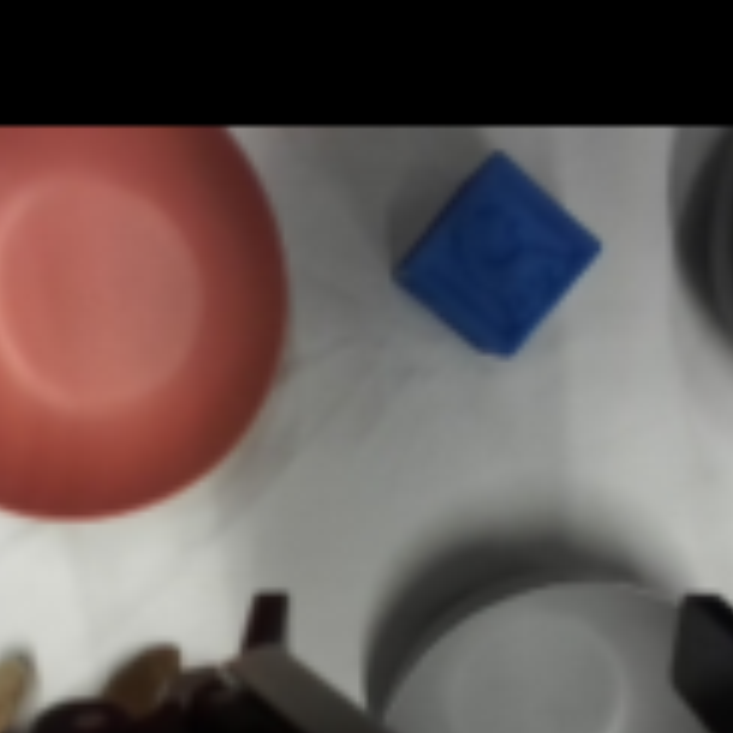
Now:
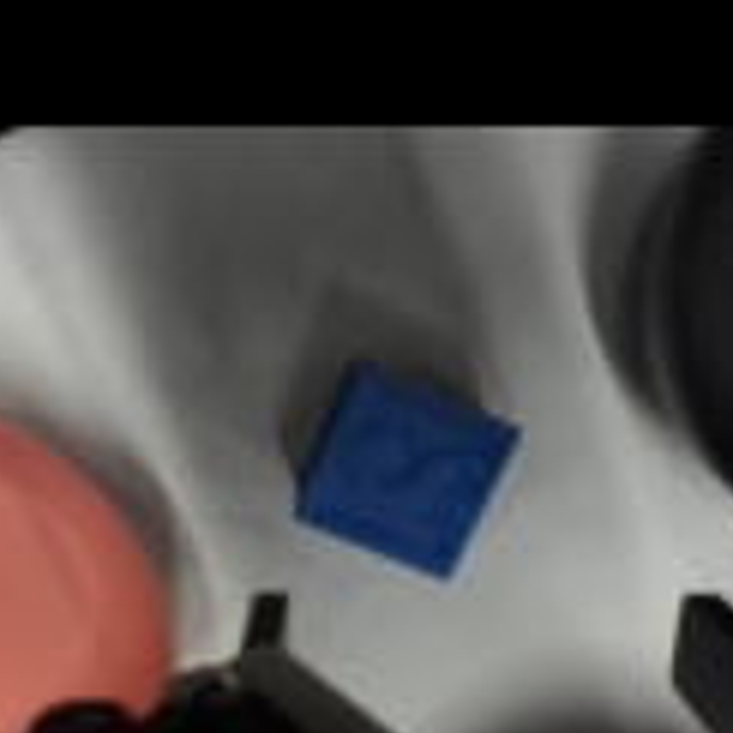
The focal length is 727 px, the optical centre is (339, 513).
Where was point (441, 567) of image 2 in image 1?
[506, 346]
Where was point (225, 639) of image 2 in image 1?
[295, 392]
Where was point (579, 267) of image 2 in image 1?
[671, 154]
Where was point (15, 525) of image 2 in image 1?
[150, 240]
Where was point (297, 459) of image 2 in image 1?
[399, 251]
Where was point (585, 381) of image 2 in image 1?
[649, 252]
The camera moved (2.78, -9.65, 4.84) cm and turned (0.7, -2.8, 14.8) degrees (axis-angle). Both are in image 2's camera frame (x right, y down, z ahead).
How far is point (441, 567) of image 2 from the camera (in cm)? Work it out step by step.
In image 1: (506, 346)
Lens distortion: small
Without the rotation = (506, 346) rotated by (-0.7, 2.8, -14.8) degrees = (495, 312)
Shift in y = 312 - 567 = -255 px
Pixels from centre = 312 - 513 = -201 px
Depth = (focal length · move down - pixels from centre · move ahead) / shift = (727 · (-9.65) - (-201) · 4.84) / (-255) = (-7015.55 - (-972.84)) / (-255) = -6042.71 / (-255) = 23.7 cm
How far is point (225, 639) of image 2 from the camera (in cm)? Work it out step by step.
In image 1: (295, 392)
Lens distortion: small
Without the rotation = (295, 392) rotated by (-0.7, 2.8, -14.8) degrees = (302, 412)
Shift in y = 412 - 639 = -227 px
Pixels from centre = 412 - 513 = -101 px
Depth = (focal length · move down - pixels from centre · move ahead) / shift = (727 · (-9.65) - (-101) · 4.84) / (-227) = (-7015.55 - (-488.84)) / (-227) = -6526.71 / (-227) = 28.8 cm
